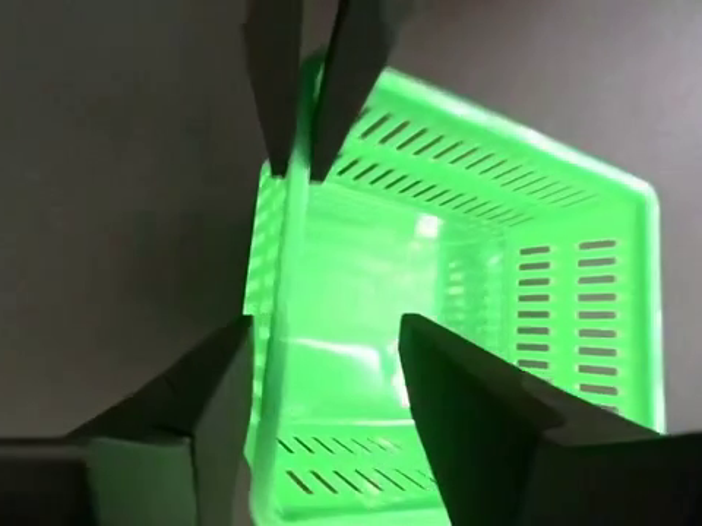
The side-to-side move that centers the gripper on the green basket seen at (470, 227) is 5.8 centimetres to the right.
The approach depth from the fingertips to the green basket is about 8.7 centimetres.
